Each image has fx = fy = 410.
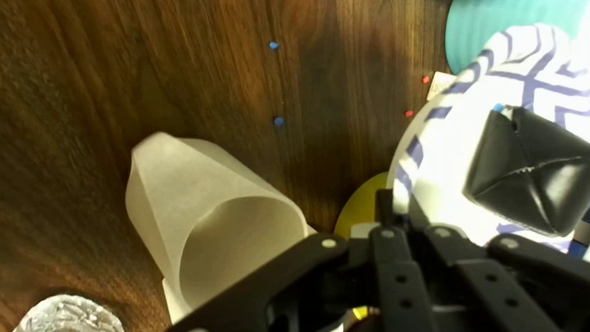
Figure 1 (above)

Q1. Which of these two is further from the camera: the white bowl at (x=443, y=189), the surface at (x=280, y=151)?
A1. I think the surface at (x=280, y=151).

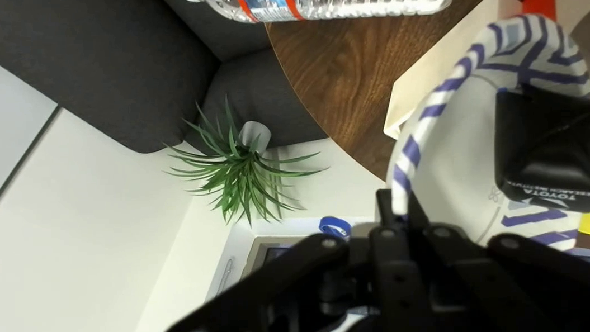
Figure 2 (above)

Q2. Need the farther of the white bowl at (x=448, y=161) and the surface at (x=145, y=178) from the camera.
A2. The surface at (x=145, y=178) is deeper.

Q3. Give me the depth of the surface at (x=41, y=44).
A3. I'd estimate 925 millimetres.

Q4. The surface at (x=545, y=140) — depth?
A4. The camera is 161 millimetres from the surface at (x=545, y=140).

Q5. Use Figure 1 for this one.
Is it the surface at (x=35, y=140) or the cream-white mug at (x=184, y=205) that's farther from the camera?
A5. That would be the surface at (x=35, y=140).

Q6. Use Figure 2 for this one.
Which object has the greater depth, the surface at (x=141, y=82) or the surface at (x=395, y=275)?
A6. The surface at (x=141, y=82) is further.

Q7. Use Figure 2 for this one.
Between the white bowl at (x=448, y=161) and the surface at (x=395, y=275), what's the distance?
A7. Close to 109 millimetres.

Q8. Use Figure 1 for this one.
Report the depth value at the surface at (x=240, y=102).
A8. About 303 millimetres.

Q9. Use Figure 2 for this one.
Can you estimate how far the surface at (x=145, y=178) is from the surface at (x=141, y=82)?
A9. Roughly 323 millimetres.

